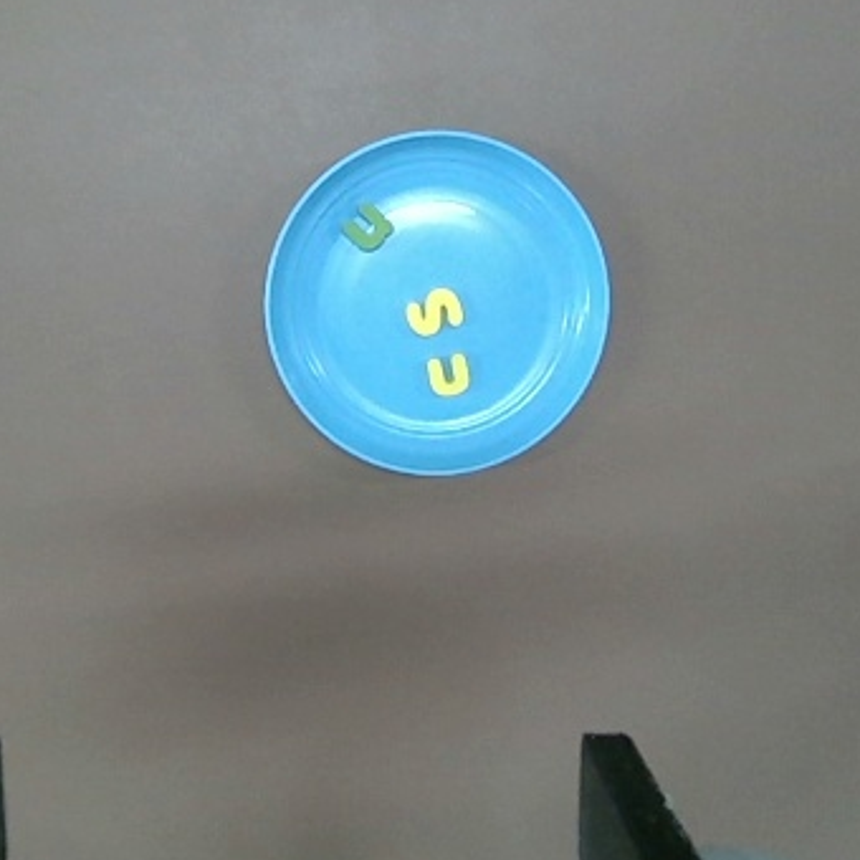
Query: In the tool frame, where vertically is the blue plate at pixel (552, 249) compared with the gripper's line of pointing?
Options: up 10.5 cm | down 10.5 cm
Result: up 10.5 cm
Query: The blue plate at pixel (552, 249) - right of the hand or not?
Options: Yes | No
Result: Yes
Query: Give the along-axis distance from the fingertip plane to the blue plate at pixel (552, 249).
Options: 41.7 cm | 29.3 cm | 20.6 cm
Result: 41.7 cm
